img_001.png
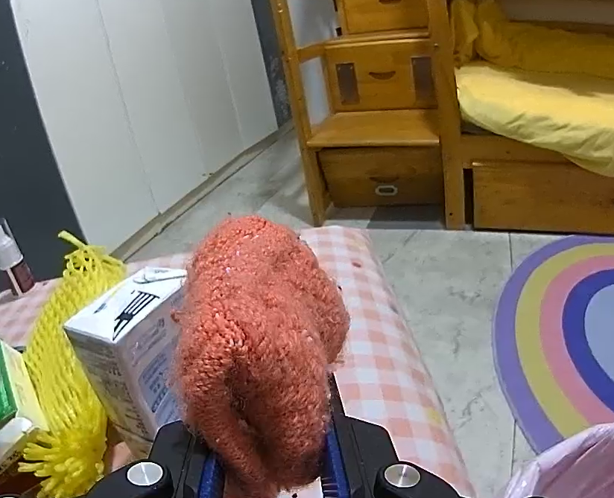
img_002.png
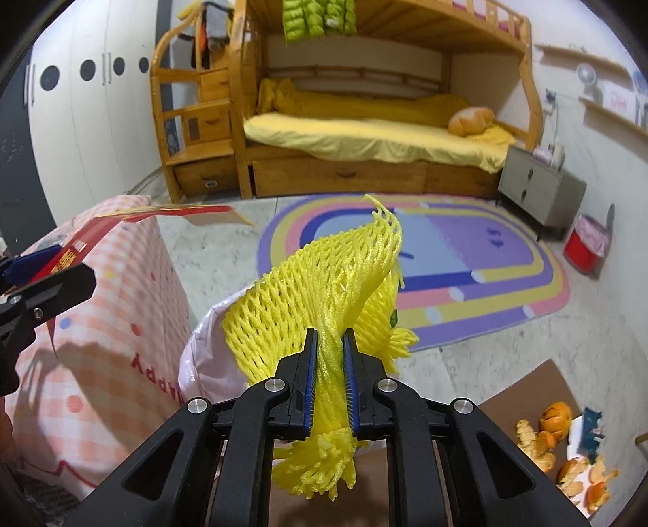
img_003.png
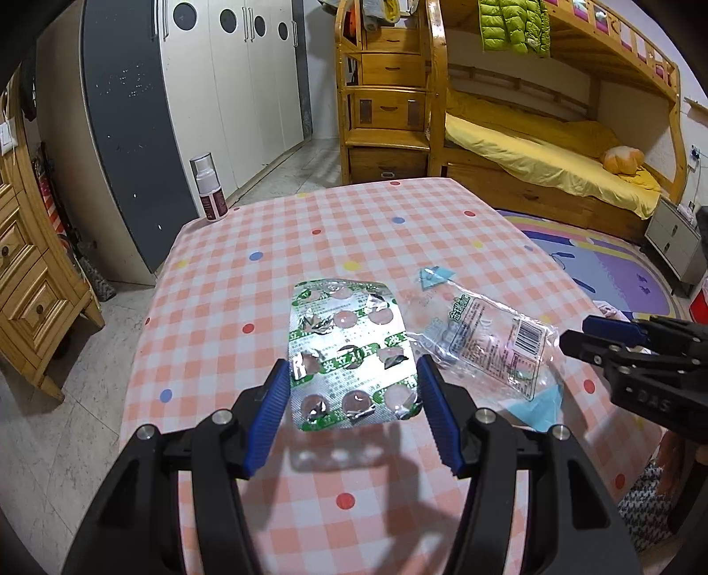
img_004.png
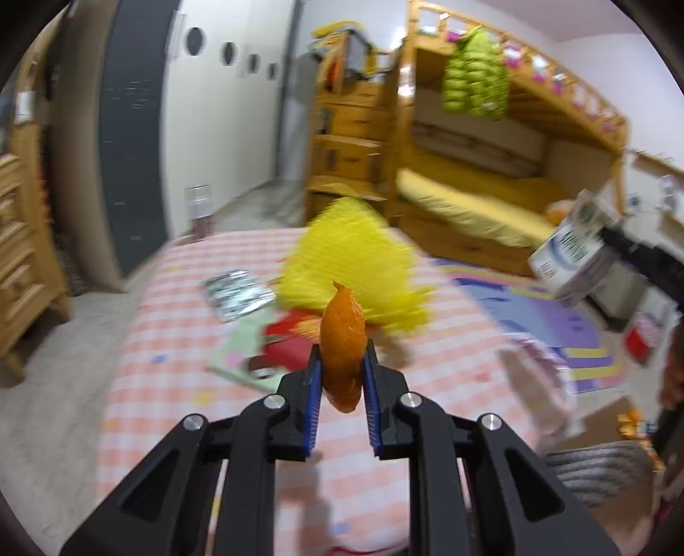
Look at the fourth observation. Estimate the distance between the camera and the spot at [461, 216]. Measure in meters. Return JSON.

{"value_m": 1.3}

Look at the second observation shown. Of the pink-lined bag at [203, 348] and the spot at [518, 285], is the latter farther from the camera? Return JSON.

{"value": true}

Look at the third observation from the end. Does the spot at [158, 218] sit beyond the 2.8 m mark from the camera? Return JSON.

{"value": false}

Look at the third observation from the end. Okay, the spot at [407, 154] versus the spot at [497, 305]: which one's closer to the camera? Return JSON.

{"value": "spot at [497, 305]"}

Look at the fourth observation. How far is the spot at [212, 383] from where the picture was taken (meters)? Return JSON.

{"value_m": 0.2}

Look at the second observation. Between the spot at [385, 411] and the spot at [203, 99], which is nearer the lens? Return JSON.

{"value": "spot at [385, 411]"}

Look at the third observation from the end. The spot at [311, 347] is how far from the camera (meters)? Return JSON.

{"value_m": 0.1}

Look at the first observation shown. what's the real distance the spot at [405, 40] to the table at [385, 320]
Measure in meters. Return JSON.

{"value_m": 1.4}

